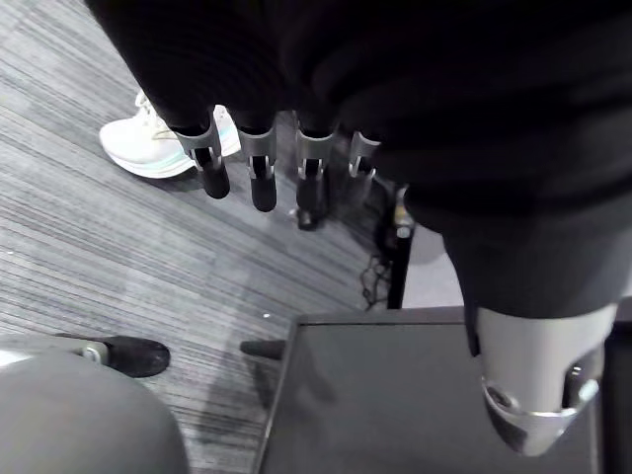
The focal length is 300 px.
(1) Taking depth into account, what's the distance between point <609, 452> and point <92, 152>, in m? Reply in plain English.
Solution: Straight-line distance, point <609, 452> to point <92, 152>: 0.774 metres.
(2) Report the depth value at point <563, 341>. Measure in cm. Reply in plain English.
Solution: From the lens, point <563, 341> is about 6.5 centimetres away.
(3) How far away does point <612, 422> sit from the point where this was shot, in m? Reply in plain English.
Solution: Relative to the camera, point <612, 422> sits at a depth of 0.171 metres.
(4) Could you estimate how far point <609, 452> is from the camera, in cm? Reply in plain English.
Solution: Point <609, 452> has a depth from the camera of 16.8 centimetres.
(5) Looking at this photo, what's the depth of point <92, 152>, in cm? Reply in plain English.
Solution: Measured from the camera, point <92, 152> is 55.9 centimetres away.
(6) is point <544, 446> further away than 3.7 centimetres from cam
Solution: Yes.
